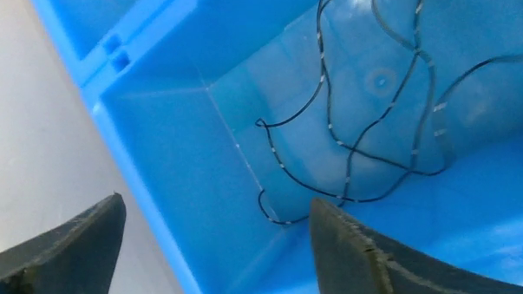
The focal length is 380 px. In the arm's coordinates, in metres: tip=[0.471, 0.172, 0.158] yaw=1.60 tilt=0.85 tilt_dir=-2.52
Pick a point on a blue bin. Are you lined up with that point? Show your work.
Blue bin: pixel (210, 69)
Spot straight below the gripper: (319, 151)
Error right in the image ≈ -0.070 m
Error up in the image ≈ 0.055 m
Image right, in the arm's axes = (cos(yaw), sin(yaw)) = (cos(1.60), sin(1.60)) = (-0.029, 1.000)
Image up, in the arm's axes = (-sin(yaw), cos(yaw)) = (-1.000, -0.029)
Move = error right × image right + error up × image up = -0.070 × (-0.029, 1.000) + 0.055 × (-1.000, -0.029) = (-0.053, -0.072) m
Target = tip + move = (0.471, 0.172) + (-0.053, -0.072) = (0.418, 0.100) m
Distance to move = √((-0.053)² + (-0.072)²) = 0.089 m
Lined up (within 0.02 m)? 0.089 ≥ 0.02, so no
